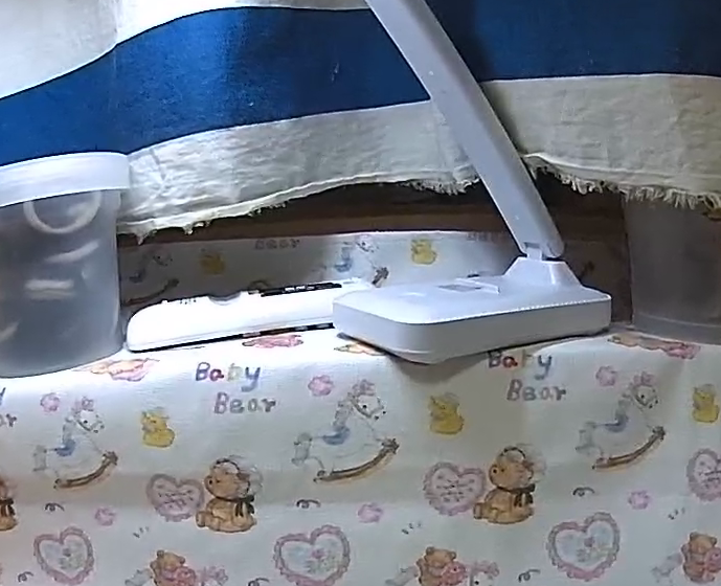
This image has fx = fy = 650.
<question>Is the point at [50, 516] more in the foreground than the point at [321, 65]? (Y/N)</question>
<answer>Y</answer>
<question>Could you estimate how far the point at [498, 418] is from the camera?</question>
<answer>282 mm</answer>
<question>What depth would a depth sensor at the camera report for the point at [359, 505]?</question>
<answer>284 mm</answer>
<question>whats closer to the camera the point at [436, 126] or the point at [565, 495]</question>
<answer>The point at [565, 495]</answer>
